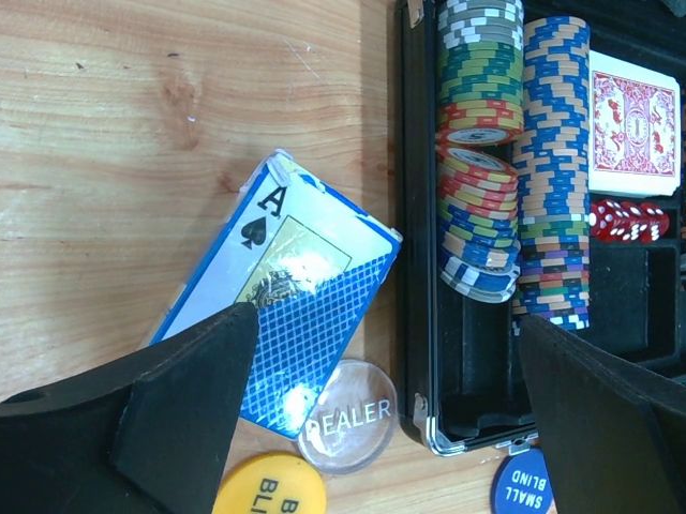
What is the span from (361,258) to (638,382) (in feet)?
0.39

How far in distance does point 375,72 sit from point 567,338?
0.15m

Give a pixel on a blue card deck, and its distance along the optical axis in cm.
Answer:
(280, 284), 17.5 cm

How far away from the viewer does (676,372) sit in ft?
0.84

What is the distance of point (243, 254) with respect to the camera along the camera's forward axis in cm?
16.9

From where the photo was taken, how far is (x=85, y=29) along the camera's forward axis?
16.9 cm

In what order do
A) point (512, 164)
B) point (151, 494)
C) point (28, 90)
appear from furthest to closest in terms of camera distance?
point (512, 164)
point (28, 90)
point (151, 494)

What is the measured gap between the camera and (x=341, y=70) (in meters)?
0.21

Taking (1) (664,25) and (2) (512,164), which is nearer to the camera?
(2) (512,164)

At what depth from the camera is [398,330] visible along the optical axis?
20.8 cm

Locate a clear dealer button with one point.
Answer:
[352, 414]

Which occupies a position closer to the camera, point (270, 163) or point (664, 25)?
point (270, 163)

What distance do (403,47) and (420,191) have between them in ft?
0.22

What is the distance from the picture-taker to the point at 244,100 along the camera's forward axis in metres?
0.19

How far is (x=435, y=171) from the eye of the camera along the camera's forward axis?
0.648ft

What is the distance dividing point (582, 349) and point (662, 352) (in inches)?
9.07

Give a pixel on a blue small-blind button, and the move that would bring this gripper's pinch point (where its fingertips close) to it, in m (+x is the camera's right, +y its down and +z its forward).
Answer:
[518, 489], offset (0.084, 0.110, 0.099)

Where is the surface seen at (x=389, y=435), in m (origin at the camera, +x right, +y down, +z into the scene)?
(0.022, 0.083, 0.214)

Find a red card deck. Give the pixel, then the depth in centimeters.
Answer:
(634,123), 24.4 centimeters

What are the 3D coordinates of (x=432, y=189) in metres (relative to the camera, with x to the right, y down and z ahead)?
(0.036, -0.027, 0.185)

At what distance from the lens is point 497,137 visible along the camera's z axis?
0.20 metres

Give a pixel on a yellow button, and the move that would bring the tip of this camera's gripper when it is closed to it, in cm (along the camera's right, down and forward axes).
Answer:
[269,486], offset (-4.4, 7.4, 4.3)
